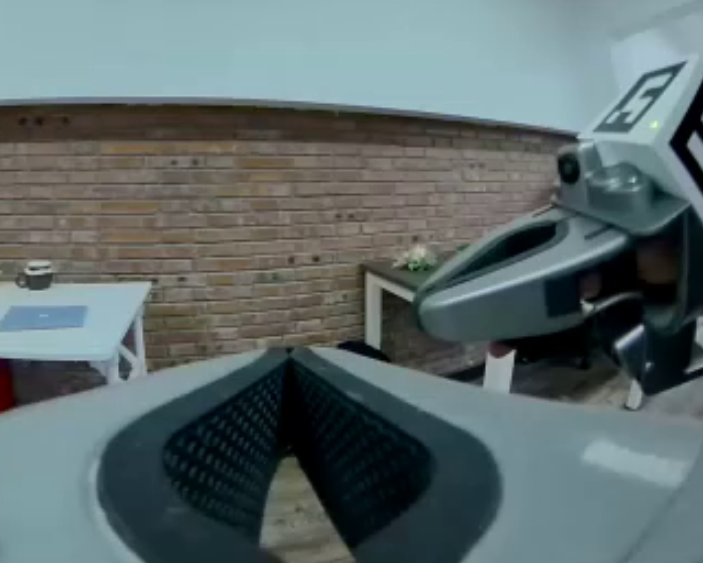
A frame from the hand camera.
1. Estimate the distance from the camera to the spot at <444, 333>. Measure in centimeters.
16.5
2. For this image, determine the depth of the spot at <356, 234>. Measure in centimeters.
149.1
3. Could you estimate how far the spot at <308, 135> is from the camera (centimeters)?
130.9
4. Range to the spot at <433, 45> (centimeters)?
132.5
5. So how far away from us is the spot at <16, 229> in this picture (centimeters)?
91.1
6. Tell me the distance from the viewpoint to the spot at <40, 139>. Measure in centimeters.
87.0
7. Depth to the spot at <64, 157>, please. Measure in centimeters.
93.1
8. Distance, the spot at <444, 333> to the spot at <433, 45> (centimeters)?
166.0
